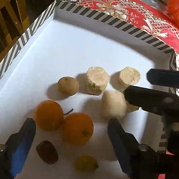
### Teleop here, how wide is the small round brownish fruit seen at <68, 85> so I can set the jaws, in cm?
~2.6 cm.

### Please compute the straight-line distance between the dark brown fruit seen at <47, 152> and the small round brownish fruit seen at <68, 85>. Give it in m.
~0.079 m.

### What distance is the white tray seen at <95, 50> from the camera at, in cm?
~20.9 cm.

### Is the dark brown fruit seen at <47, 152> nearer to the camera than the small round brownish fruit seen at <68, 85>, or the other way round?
The dark brown fruit.

